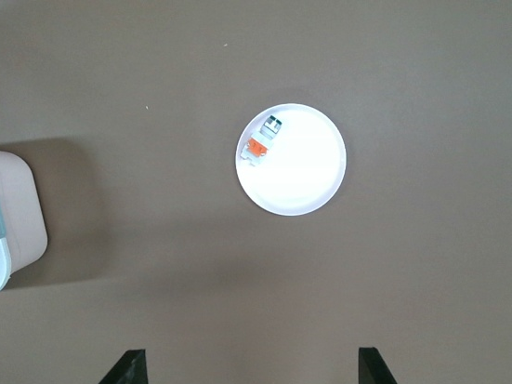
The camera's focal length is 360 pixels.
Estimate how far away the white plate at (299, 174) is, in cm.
59.4
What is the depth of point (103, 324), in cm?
67.4
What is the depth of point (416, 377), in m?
0.681
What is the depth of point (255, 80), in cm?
59.4
